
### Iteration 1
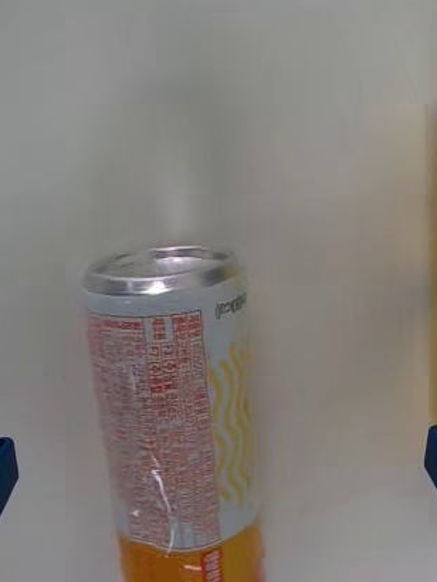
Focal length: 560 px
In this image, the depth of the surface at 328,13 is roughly 19.8 centimeters.

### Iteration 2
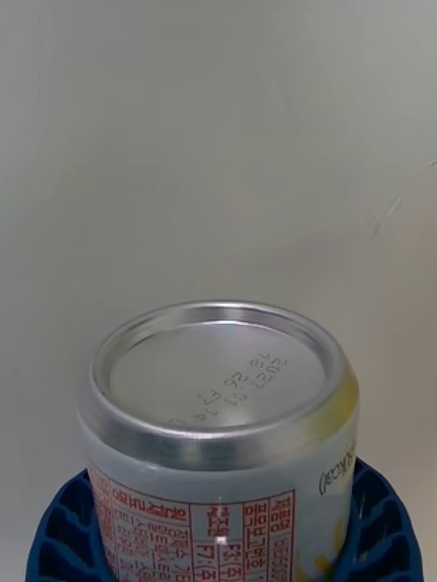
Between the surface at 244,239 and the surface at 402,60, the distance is 5.7 centimeters.
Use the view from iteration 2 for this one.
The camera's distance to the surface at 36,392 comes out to 13.5 centimeters.
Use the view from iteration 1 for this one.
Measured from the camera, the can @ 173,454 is 16.6 centimeters away.

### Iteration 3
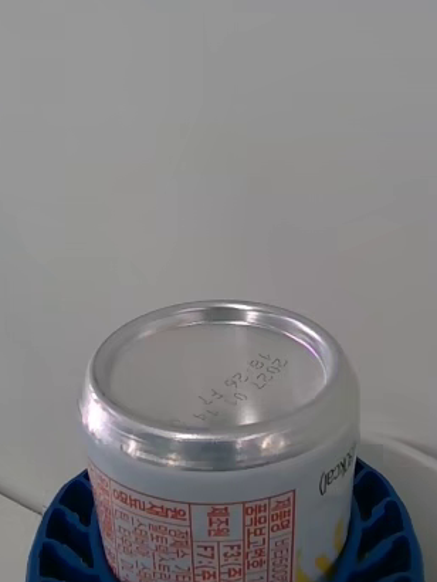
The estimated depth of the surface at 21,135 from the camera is 35.7 centimeters.
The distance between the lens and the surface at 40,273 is 40.6 centimeters.
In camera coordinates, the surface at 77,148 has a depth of 33.3 centimeters.

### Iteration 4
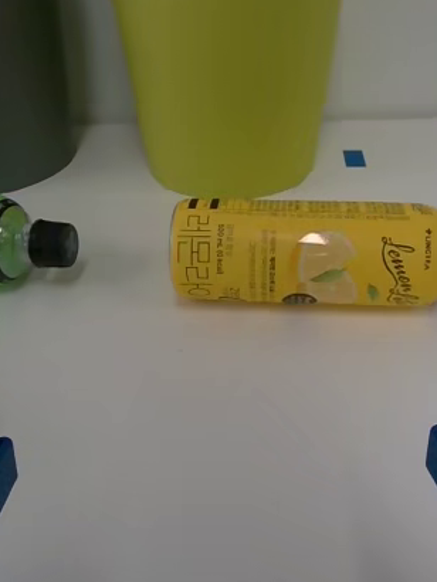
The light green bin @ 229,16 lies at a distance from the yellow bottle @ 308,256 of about 18.2 centimeters.
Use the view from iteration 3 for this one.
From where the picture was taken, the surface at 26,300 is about 43.1 centimeters away.
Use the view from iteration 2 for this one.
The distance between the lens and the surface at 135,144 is 12.2 centimeters.
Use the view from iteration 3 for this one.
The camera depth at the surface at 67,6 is 29.3 centimeters.
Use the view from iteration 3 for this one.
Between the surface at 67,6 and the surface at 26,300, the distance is 22.1 centimeters.
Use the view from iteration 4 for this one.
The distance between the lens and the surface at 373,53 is 57.6 centimeters.
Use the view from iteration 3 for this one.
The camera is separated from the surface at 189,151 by 28.5 centimeters.
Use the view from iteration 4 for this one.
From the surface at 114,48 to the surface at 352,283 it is 39.6 centimeters.
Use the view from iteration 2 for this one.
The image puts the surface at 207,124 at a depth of 12.5 centimeters.
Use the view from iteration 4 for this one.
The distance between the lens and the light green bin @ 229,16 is 37.6 centimeters.
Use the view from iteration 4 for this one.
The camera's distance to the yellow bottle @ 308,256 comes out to 32.2 centimeters.
